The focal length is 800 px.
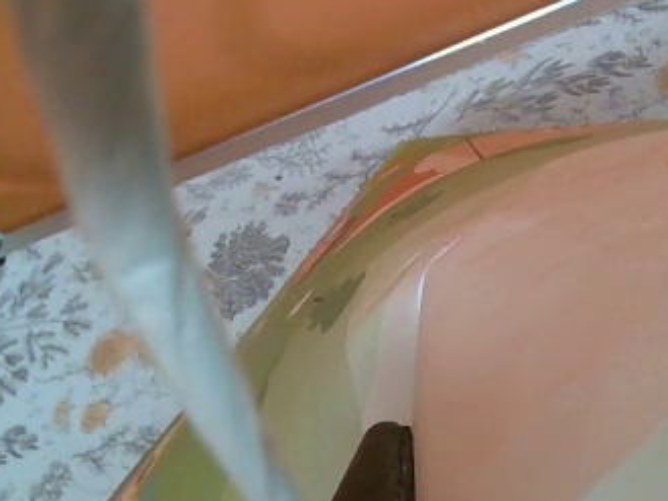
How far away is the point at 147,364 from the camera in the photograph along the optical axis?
1.518 feet

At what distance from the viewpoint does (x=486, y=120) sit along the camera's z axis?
43.2cm

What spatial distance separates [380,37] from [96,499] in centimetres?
31.2

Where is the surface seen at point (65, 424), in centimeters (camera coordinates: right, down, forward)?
(-15.1, 9.8, 47.1)

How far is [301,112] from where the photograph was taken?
52.3 centimetres

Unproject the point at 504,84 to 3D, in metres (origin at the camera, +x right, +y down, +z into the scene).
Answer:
(0.097, -0.095, 0.440)

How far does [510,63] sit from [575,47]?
0.125ft

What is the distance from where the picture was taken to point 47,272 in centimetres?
55.2

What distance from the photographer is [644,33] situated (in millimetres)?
409

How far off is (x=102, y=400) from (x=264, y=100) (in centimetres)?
21.6

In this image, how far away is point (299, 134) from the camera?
0.506m

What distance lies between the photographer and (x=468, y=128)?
1.428 feet

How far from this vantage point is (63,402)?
0.482 meters

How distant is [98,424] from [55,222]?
0.191 meters

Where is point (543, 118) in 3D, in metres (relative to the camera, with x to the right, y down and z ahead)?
(0.112, -0.071, 0.413)

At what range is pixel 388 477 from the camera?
0.256 feet

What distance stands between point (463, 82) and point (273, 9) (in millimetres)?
125
